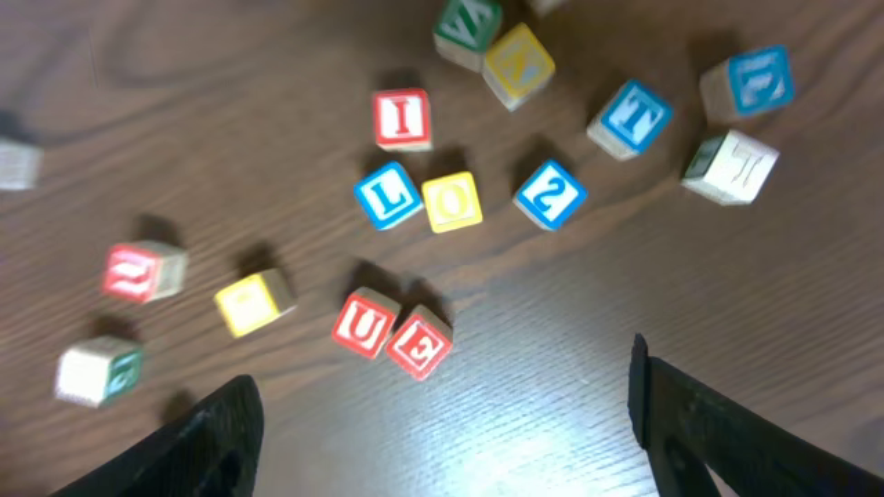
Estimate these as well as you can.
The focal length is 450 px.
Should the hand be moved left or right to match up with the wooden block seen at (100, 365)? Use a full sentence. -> The wooden block seen at (100, 365) is positioned to the gripper's left.
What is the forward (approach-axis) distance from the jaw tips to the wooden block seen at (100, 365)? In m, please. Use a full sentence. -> In the gripper's forward direction, the gap from the tips to the wooden block seen at (100, 365) measures 0.148m.
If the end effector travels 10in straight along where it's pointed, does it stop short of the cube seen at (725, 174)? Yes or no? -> no
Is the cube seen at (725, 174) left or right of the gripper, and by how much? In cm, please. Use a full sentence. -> To line the gripper up with the cube seen at (725, 174), it needs to move 15.7cm to the right.
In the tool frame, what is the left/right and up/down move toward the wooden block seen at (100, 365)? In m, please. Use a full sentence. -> To center the wooden block seen at (100, 365) on the tool axis, the gripper moves 0.212m to the left and 0.111m down.
